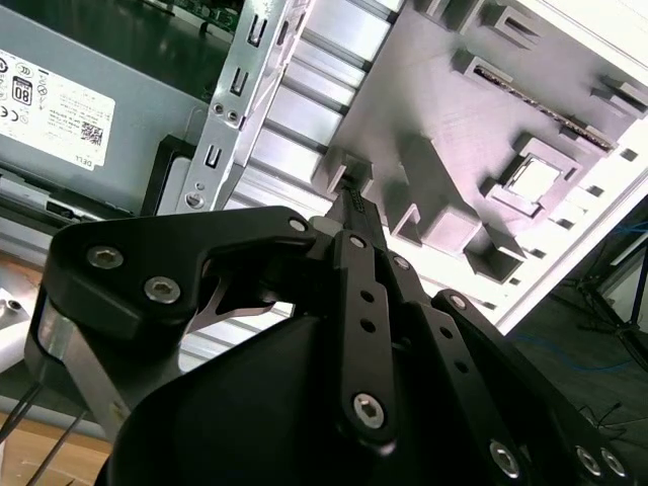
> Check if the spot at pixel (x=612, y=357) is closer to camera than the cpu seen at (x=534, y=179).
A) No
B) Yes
A
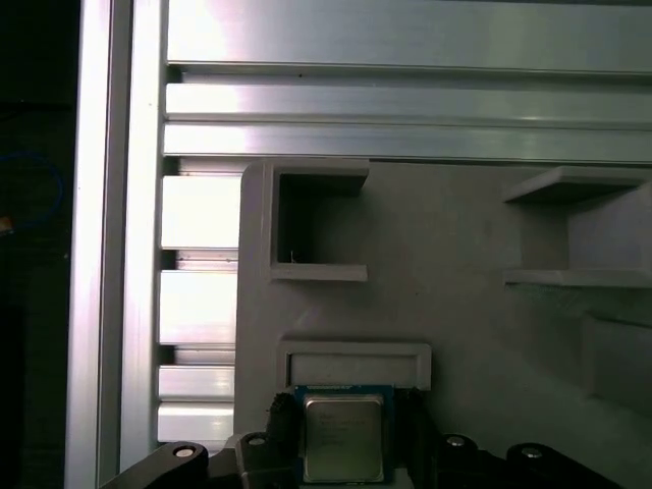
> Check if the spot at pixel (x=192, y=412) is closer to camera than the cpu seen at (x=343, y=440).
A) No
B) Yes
A
